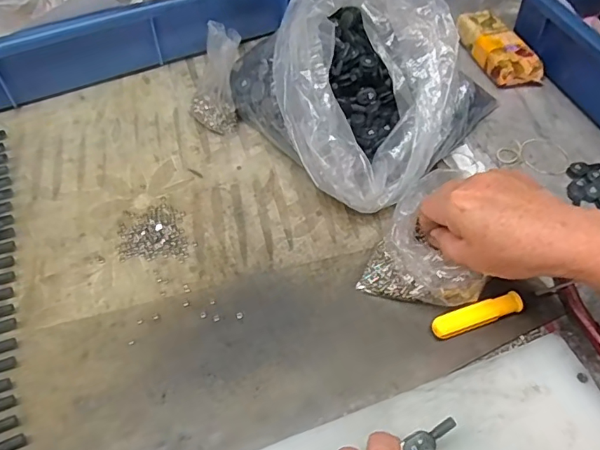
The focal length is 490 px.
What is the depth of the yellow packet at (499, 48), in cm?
54.3
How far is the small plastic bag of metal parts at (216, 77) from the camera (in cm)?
46.1
